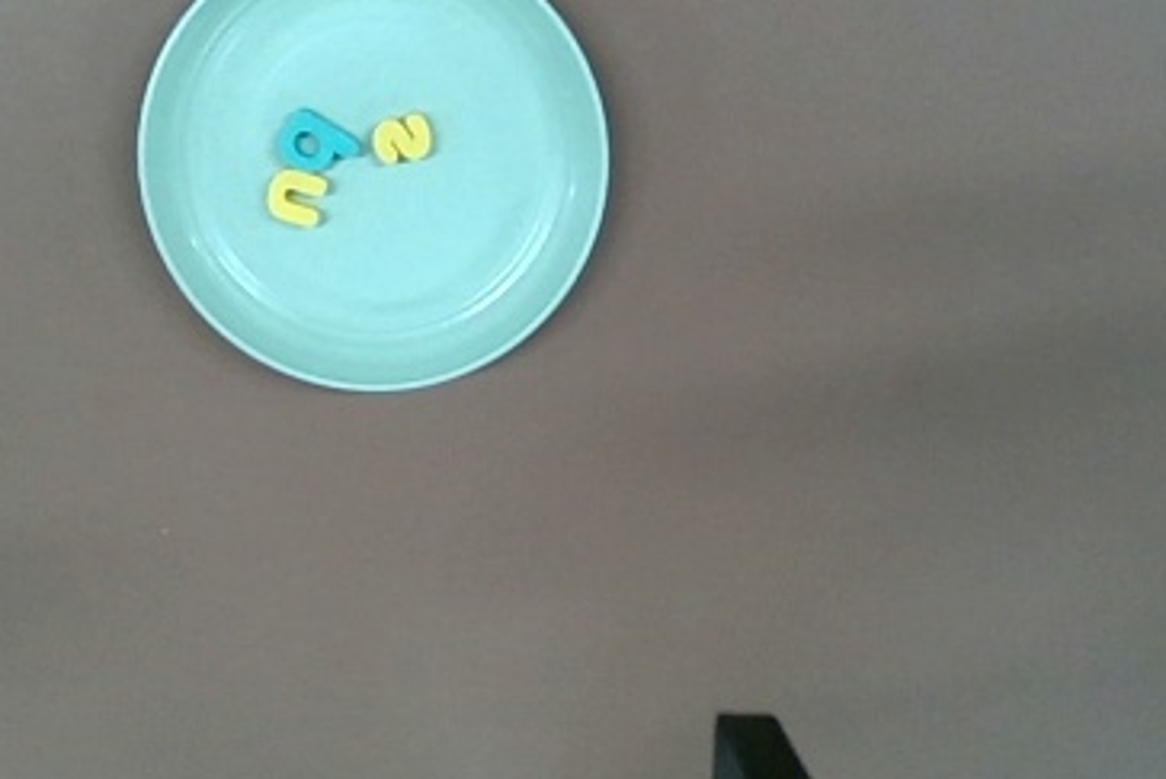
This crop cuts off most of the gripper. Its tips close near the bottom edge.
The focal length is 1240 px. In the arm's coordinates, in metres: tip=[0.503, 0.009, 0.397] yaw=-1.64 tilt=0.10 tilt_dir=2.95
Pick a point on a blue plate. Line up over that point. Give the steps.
Blue plate: at (440, 261)
Spot straight below the gripper: (421, 230)
Error right in the picture ≈ 0.008 m
Error up in the picture ≈ -0.014 m
Picture right, in the arm's axes = (cos(yaw), sin(yaw)) = (cos(-1.64), sin(-1.64)) = (-0.069, -0.998)
Picture up, in the arm's axes = (-sin(yaw), cos(yaw)) = (0.998, -0.069)
Move = error right * picture right + error up * picture up = 0.008 * (-0.069, -0.998) + (-0.014) * (0.998, -0.069) = (-0.015, -0.007) m
Goal = tip + move = (0.503, 0.009) + (-0.015, -0.007) = (0.488, 0.002) m
Distance to move = sqrt((-0.015)^2 + (-0.007)^2) = 0.017 m
Lined up before moving (within 0.02 m)? 0.017 < 0.02, so yes
